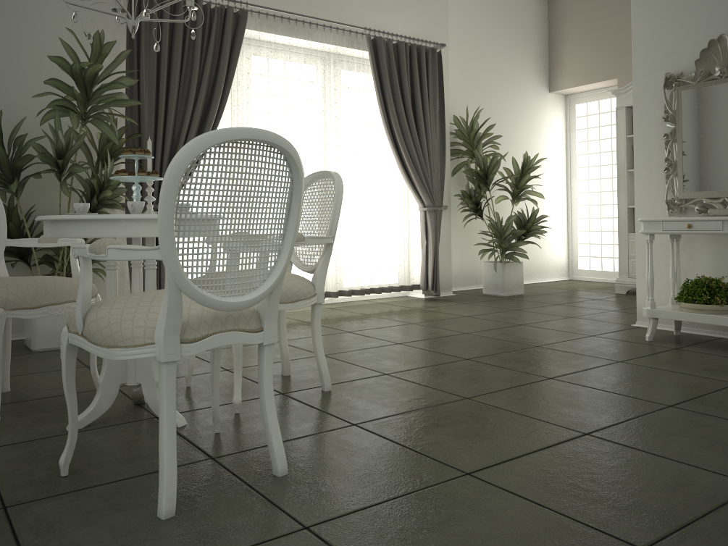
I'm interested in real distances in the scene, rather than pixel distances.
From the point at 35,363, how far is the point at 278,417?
1.90 m

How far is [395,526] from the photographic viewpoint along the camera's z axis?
5.67ft

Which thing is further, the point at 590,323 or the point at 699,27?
the point at 590,323

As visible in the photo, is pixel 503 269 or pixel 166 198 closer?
pixel 166 198

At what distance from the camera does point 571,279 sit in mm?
8652

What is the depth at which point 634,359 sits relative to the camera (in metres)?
3.69

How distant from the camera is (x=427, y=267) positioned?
21.2ft

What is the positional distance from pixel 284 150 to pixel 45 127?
3.47m

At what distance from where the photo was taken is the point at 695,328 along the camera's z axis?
177 inches

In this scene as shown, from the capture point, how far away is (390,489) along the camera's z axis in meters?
1.96

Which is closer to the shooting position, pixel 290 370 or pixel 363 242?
pixel 290 370

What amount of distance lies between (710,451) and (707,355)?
1750 mm

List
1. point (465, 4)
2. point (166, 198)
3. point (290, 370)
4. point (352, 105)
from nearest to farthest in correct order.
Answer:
point (166, 198) → point (290, 370) → point (352, 105) → point (465, 4)

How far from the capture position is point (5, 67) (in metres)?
4.38

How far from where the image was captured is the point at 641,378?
10.7 ft

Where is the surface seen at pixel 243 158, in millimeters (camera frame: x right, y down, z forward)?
(-344, -324, 1795)

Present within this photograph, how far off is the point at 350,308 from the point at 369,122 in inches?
72.0

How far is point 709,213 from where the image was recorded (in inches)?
169

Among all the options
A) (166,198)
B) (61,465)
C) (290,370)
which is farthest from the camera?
(290,370)

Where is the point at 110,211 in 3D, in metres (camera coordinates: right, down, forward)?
(-1.94, -0.47, 4.87)

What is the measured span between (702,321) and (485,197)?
348 centimetres

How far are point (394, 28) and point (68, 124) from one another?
132 inches

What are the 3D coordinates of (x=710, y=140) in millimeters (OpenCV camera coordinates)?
(2327, -887, 4231)
